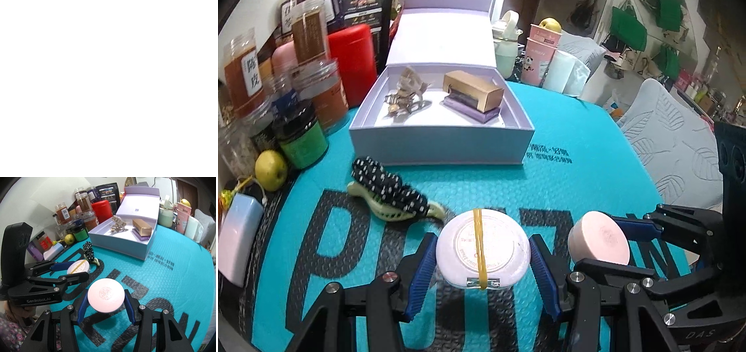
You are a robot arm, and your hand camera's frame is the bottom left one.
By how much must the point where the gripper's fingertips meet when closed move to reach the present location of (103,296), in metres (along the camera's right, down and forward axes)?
(-0.005, -0.001, -0.028)

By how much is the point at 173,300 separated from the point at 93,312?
0.19 meters

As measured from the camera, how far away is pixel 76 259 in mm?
301

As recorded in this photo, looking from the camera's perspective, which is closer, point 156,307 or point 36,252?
point 156,307

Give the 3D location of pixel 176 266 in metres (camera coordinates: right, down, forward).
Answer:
(0.212, -0.008, 0.186)

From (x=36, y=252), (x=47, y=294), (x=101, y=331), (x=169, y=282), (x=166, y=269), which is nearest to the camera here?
(x=47, y=294)

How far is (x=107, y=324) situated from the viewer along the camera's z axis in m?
0.15

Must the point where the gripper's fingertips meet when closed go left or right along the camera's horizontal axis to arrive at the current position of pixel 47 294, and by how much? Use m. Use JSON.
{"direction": "left", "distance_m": 0.067}

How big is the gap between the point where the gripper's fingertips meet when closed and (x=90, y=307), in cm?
8.2

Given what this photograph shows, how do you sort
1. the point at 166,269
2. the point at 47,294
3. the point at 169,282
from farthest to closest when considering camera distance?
the point at 166,269
the point at 169,282
the point at 47,294

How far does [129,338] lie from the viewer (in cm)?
11.7

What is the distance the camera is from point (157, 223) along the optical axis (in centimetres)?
35.3

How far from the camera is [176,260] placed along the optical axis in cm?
19.8

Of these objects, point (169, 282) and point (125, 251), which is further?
point (125, 251)

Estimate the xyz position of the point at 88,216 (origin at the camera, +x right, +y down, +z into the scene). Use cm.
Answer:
(-8.5, -25.0, 33.8)

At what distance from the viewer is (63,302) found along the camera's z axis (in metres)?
0.20

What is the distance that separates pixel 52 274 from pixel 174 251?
46.2 cm

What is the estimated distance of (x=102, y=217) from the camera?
15.03 inches

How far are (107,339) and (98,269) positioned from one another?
18.7 centimetres

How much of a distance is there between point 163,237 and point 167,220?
148 mm

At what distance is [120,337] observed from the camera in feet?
0.40

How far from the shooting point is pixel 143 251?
0.21 m

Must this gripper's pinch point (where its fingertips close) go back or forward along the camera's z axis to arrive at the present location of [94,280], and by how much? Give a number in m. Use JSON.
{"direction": "forward", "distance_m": 0.093}

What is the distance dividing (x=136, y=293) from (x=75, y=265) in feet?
0.49

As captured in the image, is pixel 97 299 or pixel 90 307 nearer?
pixel 97 299

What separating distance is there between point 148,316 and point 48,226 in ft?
1.89

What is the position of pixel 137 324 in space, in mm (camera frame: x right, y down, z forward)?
(29, 52, 62)
